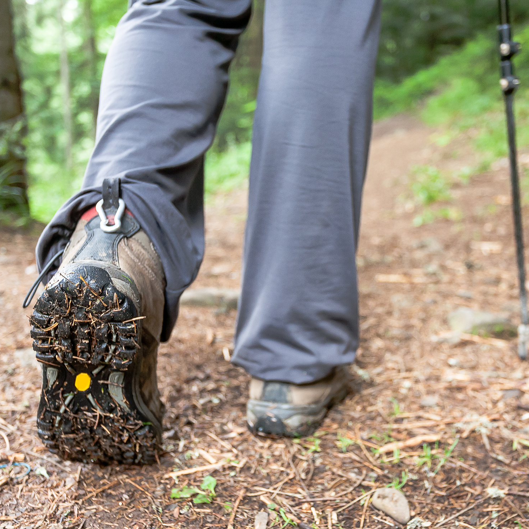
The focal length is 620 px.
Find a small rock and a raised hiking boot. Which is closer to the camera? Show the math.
Small rock: pixel (481, 324), depth ≈ 91.5 cm
Raised hiking boot: pixel (102, 341), depth ≈ 49.2 cm
Comparison: 49.2 < 91.5
Closer to the camera: raised hiking boot
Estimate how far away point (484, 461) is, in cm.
62.1
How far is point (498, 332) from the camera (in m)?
0.91
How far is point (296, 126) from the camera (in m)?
0.61
